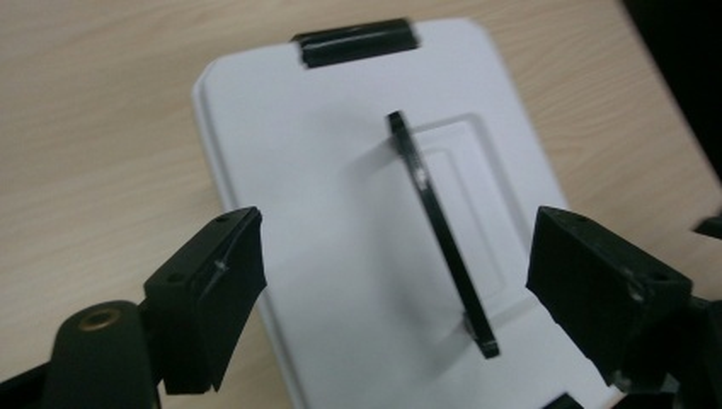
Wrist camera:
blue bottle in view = False.
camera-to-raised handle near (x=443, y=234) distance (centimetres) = 15
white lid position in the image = (x=375, y=247)
